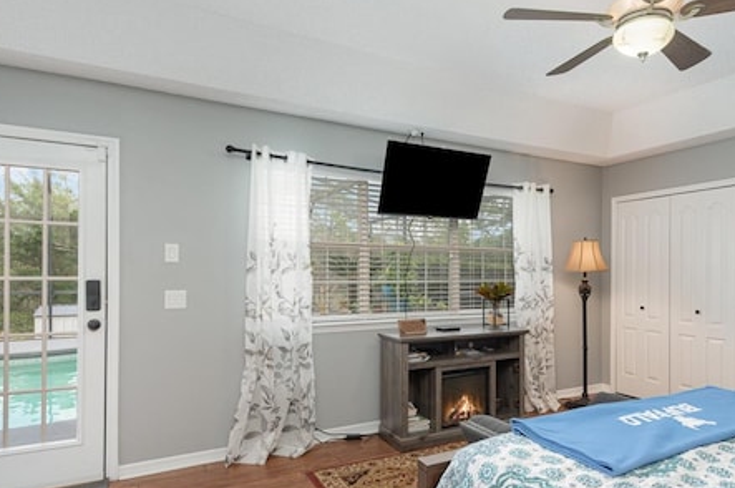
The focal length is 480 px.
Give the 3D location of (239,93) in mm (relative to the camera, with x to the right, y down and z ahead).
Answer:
(-812, -972, 3344)

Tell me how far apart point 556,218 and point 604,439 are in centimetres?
352

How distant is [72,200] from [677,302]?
4.83m

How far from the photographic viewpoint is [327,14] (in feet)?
9.68

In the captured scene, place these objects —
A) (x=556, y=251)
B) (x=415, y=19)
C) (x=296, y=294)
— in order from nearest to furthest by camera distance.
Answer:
(x=415, y=19), (x=296, y=294), (x=556, y=251)

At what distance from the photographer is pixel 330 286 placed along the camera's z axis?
389 cm

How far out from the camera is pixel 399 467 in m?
3.12

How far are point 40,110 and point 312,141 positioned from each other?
1642 mm

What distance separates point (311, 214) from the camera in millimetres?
3851

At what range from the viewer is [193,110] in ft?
11.5

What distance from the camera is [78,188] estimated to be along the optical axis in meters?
3.23

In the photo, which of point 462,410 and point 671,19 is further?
point 462,410

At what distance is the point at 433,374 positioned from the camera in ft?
12.1

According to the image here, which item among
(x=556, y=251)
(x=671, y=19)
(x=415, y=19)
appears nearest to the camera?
(x=671, y=19)

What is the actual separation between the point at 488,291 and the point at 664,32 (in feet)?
8.06

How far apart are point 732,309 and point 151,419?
454 cm

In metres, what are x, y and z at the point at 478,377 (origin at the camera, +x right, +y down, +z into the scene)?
(0.95, 1.14, 3.90)

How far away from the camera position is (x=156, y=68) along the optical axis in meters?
3.12

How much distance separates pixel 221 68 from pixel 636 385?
4.58 metres

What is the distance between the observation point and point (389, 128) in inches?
155

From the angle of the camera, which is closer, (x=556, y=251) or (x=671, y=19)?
(x=671, y=19)

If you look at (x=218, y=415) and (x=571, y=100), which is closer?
(x=218, y=415)

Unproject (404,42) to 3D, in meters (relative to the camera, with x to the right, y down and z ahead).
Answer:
(0.26, -1.32, 3.24)
